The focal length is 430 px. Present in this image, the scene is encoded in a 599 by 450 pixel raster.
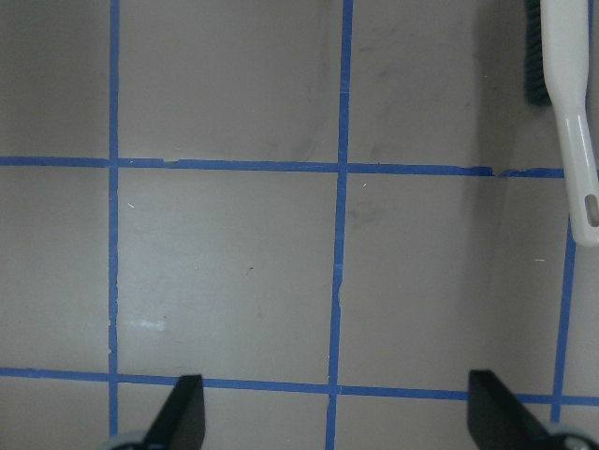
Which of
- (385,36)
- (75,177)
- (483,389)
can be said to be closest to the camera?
(483,389)

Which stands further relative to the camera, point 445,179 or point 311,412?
point 311,412

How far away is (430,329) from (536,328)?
11.0 cm

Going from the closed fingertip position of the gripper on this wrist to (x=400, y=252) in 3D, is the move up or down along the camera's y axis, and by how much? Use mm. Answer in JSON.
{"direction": "up", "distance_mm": 28}

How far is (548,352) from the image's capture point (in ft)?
1.50

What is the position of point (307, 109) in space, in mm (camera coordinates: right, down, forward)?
(2, -117, 449)

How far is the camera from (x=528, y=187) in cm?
44.4

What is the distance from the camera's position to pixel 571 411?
1.515 feet

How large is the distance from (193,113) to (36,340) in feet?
1.02

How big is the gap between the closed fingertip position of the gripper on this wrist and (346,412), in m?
0.35

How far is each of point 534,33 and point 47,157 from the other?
524 millimetres

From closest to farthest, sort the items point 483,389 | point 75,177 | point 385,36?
point 483,389 < point 385,36 < point 75,177

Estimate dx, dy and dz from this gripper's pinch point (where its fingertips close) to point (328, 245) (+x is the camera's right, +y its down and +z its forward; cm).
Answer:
(1.4, -3.6, 30.0)

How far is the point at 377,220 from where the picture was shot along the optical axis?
45.5cm

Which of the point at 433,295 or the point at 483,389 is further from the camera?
the point at 433,295

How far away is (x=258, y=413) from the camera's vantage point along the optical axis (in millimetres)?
480

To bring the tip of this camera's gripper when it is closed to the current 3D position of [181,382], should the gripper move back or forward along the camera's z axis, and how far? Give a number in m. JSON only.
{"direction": "back", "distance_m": 0.021}

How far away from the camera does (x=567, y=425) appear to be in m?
0.46

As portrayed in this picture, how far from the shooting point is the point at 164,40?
45.0 centimetres

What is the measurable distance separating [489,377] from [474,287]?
33.9 centimetres

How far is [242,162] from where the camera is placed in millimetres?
457

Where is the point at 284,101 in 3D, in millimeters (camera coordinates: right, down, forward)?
(-21, -125, 450)

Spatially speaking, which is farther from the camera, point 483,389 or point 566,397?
point 566,397

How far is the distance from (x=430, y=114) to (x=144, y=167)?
12.04 inches

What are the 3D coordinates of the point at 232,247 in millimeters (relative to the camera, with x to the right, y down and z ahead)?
(-78, 28, 466)

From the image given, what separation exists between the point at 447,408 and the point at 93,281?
41.2 centimetres

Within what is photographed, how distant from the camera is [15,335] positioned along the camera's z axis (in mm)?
488
